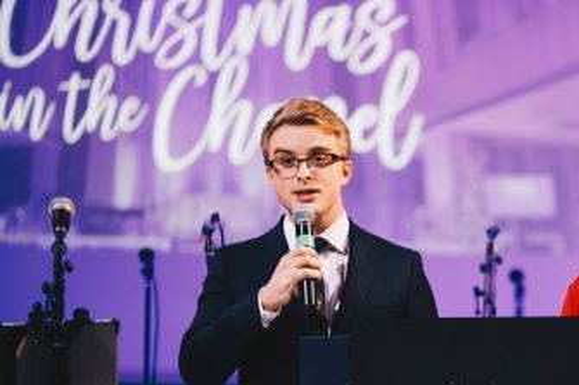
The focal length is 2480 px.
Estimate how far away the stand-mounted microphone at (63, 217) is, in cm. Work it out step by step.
Edge pixels: (62, 196), (62, 239)
Real size parallel to the image plane ≈ 12.4 cm
Apparent size = 239 - 196 = 43 px
Depth = focal length × real size / apparent size = 2480 × 12.4 / 43 = 715.2 cm
